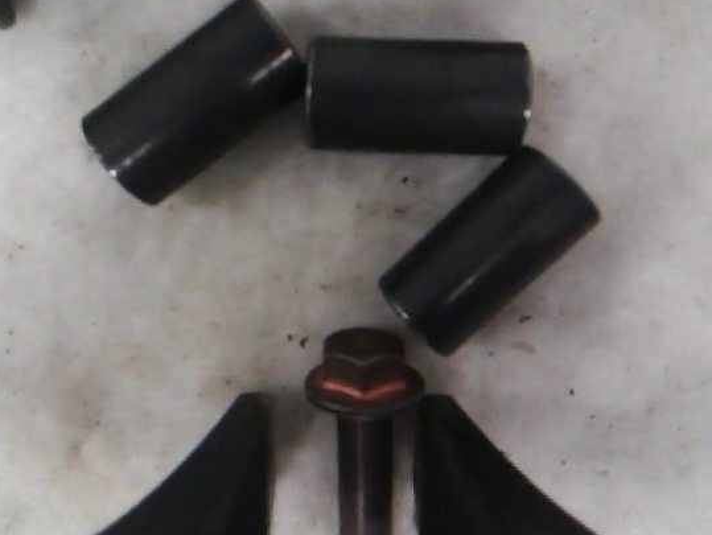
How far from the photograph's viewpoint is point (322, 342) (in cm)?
12.1

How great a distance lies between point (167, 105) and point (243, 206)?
0.03m

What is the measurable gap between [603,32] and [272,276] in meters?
0.07

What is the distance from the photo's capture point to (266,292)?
0.12 m

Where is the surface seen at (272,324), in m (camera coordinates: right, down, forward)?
(-0.015, 0.010, 0.120)

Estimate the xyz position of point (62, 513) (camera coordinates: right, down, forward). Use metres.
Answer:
(-0.057, 0.047, 0.126)

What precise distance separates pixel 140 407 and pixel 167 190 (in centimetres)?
4.4

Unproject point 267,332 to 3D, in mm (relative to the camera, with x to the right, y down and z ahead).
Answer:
(-16, 12, 120)

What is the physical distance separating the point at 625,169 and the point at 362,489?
73 millimetres

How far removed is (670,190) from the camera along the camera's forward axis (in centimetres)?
11.7

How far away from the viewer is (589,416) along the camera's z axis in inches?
4.95

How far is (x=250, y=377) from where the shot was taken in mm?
122

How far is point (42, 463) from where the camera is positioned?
0.407ft

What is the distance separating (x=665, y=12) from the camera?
11.1 centimetres

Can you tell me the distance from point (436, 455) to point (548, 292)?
0.131 feet

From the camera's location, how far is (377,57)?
0.10m

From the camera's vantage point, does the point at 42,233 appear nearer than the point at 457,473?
No

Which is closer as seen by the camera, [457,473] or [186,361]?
[457,473]

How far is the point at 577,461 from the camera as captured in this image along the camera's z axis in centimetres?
12.7

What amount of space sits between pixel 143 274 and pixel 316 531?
0.197ft

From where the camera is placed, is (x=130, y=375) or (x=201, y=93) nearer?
(x=201, y=93)
